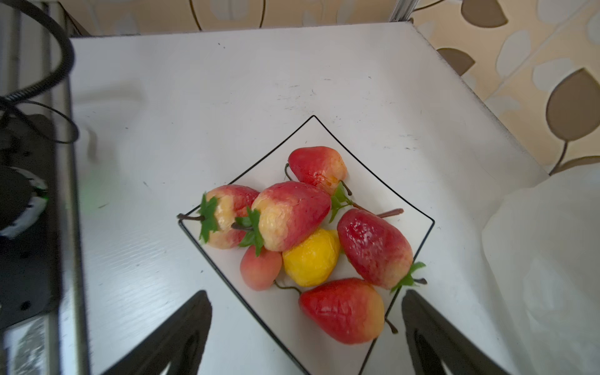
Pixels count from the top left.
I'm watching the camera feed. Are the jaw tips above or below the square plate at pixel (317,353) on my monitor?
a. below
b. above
b
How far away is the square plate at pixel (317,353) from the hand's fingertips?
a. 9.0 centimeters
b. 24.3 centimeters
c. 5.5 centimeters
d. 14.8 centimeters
d
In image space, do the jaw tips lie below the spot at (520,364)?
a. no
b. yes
a
